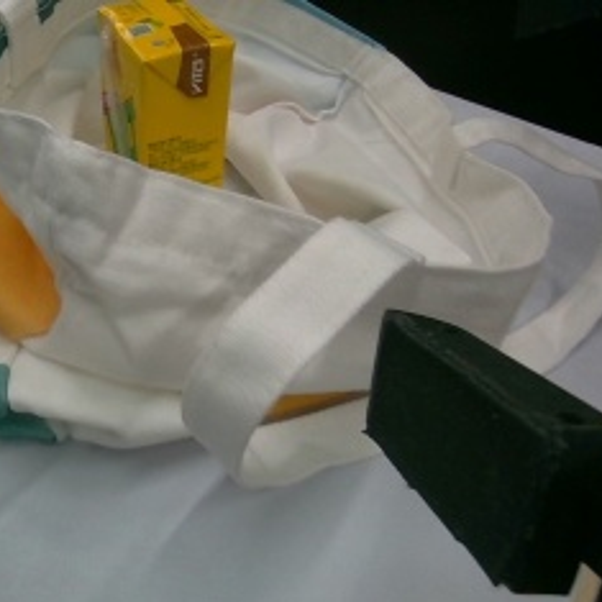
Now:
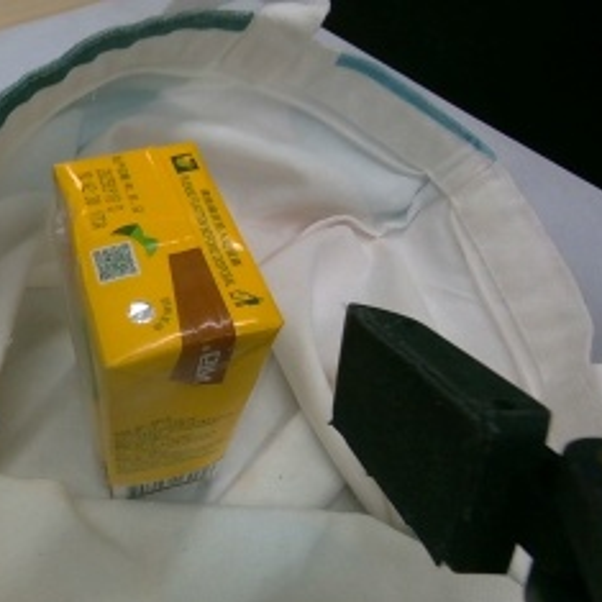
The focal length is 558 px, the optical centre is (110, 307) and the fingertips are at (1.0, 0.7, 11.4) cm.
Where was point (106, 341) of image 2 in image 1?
[139, 52]
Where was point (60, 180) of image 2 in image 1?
[103, 14]
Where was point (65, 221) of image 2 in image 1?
[108, 27]
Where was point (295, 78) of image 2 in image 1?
[241, 10]
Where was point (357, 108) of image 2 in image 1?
[287, 29]
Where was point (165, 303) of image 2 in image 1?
[170, 40]
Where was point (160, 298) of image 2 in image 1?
[168, 39]
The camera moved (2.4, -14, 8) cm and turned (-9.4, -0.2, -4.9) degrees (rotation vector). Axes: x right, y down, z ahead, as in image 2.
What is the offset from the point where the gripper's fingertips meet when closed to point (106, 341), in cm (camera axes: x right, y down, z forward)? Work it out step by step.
Same point in image 1: (139, 52)
Lens distortion: small
Corrected for the turn = (139, 52) rotated by (9.4, 0.2, 4.9) degrees = (172, -65)
Parallax in y = -65 − 341 = -406 px
Pixels from centre = -65 − 307 = -372 px
Depth = (focal length × move down − pixels from centre × move ahead) / parallax = (558 × (-14) − (-372) × 8) / (-406) = (-7812 − (-2976)) / (-406) = -4836 / (-406) = 11.9 cm
Right of the camera = (x − centre x) × depth / focal length = (106 − 110) × 11.9 / 558 = -0.1 cm
Down from the camera = (y − centre y) × depth / focal length = (341 − 307) × 11.9 / 558 = 0.7 cm
Offset = (right, down, depth) − fingertips = (-0.1, 0.7, 11.9) − (1.0, 0.7, 11.4) = (-1.1, 0.0, 0.5) cm
Between the fingers? maybe
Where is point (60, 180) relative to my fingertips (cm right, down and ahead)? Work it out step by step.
Same point in image 1: (103, 14)
Lens distortion: small
Corrected for the turn = (103, 14) rotated by (9.4, 0.2, 4.9) degrees = (136, -114)
Parallax in y = -114 − 180 = -294 px
Pixels from centre = -114 − 307 = -421 px
Depth = (focal length × move down − pixels from centre × move ahead) / parallax = (558 × (-14) − (-421) × 8) / (-294) = (-7812 − (-3368)) / (-294) = -4444 / (-294) = 15.1 cm
Right of the camera = (x − centre x) × depth / focal length = (60 − 110) × 15.1 / 558 = -1.4 cm
Down from the camera = (y − centre y) × depth / focal length = (180 − 307) × 15.1 / 558 = -3.4 cm
Offset = (right, down, depth) − fingertips = (-1.4, -3.4, 15.1) − (1.0, 0.7, 11.4) = (-2.4, -4.1, 3.7) cm
Between the fingers? no
